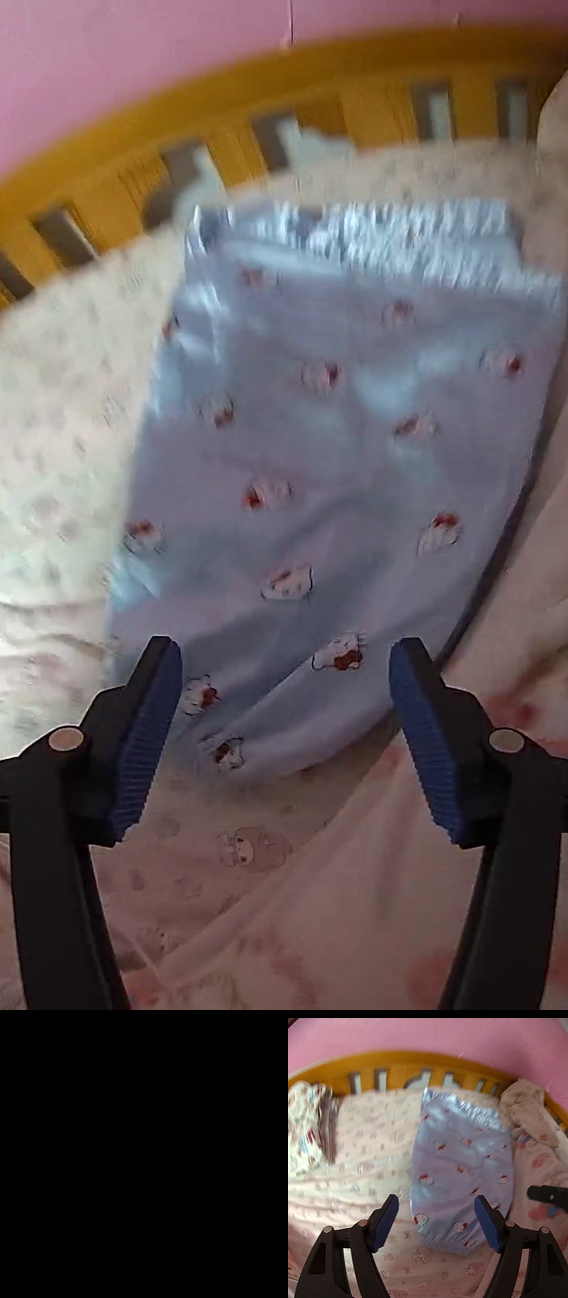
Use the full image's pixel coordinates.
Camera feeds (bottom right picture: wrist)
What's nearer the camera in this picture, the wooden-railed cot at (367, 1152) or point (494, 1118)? wooden-railed cot at (367, 1152)
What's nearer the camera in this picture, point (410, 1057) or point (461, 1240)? point (461, 1240)
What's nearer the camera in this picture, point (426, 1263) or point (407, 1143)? point (426, 1263)
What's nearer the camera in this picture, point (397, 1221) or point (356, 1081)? point (397, 1221)
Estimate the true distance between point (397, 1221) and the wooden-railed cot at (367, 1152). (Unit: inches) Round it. 7
